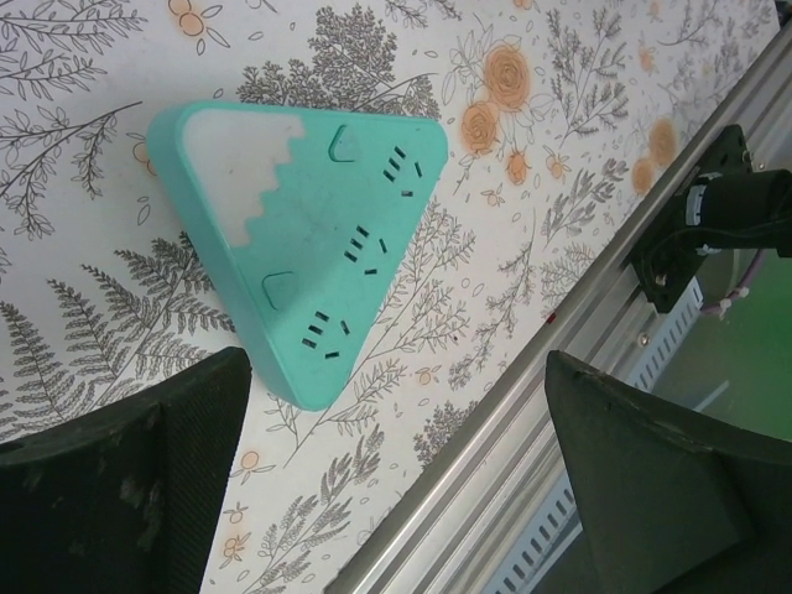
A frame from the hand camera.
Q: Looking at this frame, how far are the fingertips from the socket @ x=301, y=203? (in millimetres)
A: 80
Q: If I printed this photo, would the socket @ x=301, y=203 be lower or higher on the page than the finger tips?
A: higher
